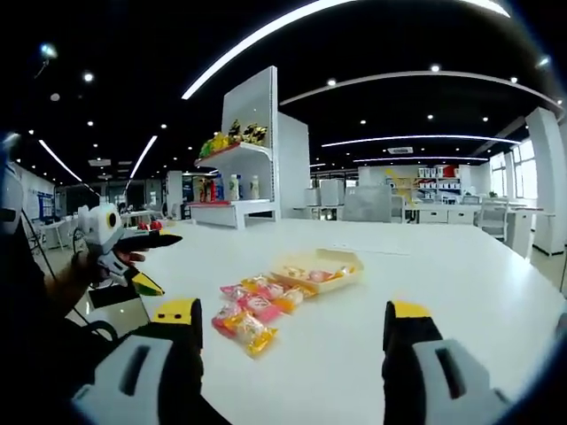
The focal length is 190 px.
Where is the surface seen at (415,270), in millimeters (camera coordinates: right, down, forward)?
(304, 139, 370)

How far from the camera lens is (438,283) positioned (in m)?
0.285

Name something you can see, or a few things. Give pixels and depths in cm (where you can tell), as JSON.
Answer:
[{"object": "shelf", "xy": [239, 168], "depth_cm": 144.8}, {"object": "marshmallows", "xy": [257, 310], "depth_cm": 24.9}, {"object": "bowl", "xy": [319, 268]}]

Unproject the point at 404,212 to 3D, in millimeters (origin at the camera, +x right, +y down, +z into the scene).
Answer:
(1416, -12, 2049)

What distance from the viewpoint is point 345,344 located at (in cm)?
18.7

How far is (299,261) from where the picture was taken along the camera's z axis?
485 mm

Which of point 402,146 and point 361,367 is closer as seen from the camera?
point 361,367

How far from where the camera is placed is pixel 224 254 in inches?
23.32

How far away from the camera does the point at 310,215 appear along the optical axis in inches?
120.42

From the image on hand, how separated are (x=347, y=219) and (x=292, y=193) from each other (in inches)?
72.40

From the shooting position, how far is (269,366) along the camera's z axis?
0.521 feet

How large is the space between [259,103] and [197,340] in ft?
5.304

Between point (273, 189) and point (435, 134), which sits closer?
point (273, 189)

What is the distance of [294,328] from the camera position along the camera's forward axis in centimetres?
23.1

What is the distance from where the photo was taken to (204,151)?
4.560 ft

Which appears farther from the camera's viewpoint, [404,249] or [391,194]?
[391,194]

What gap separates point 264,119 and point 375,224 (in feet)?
3.617

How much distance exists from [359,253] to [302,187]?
3145mm
